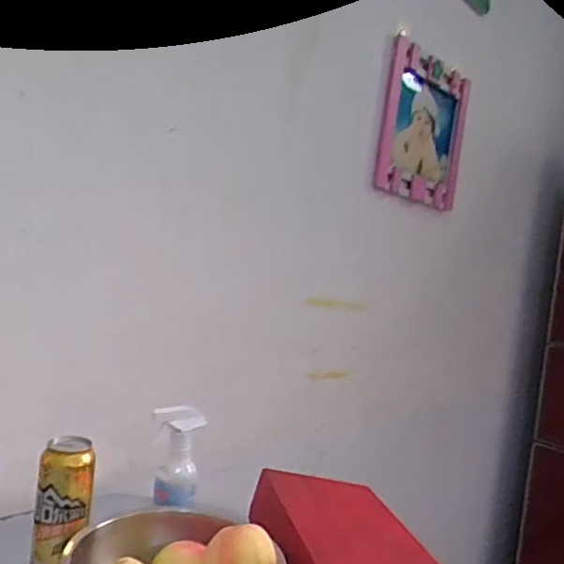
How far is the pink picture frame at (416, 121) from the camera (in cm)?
147.4
